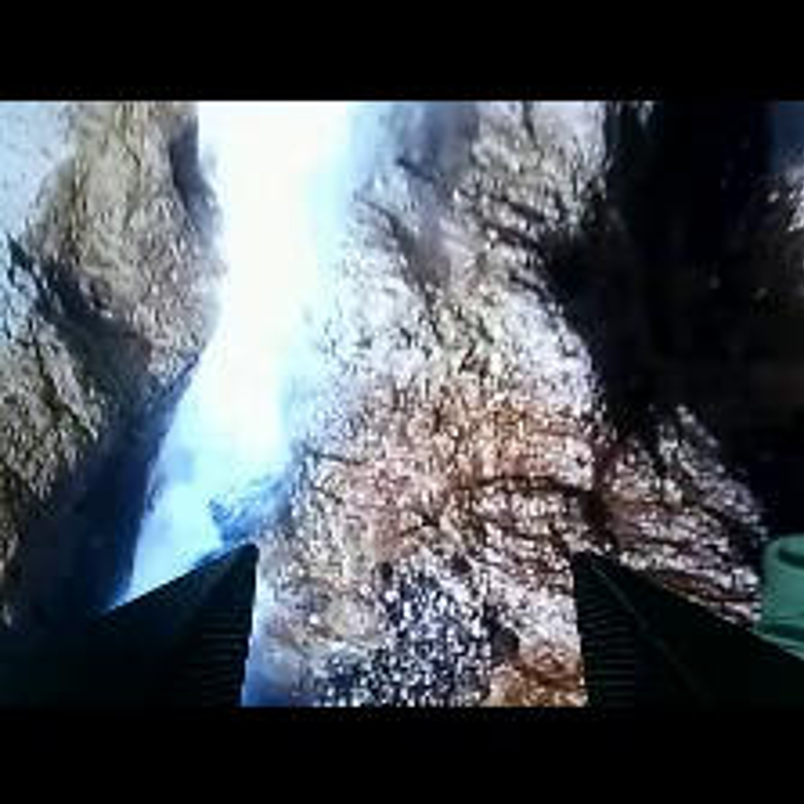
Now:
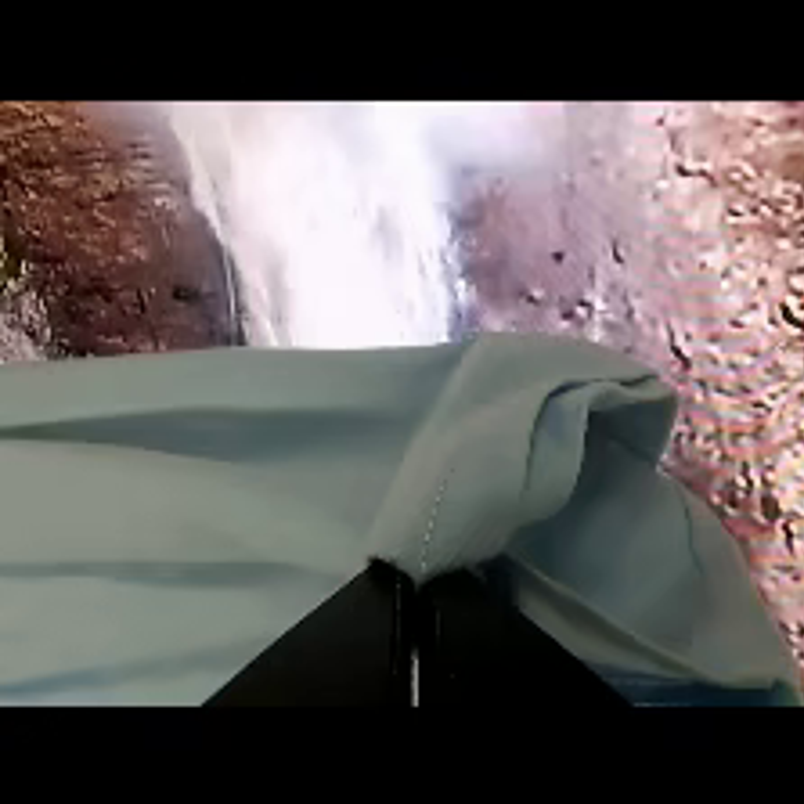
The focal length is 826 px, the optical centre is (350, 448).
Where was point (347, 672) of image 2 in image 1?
on the gripper
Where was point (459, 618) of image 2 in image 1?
on the gripper
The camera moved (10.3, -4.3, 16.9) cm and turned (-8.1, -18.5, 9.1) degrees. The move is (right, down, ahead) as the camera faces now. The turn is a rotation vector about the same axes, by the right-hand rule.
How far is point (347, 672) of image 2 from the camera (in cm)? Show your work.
In image 1: it moves with the camera, so can't triangulate
Estimated depth ≈ 10.9 cm
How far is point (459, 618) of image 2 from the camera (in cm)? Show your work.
In image 1: it moves with the camera, so can't triangulate
Estimated depth ≈ 12.8 cm
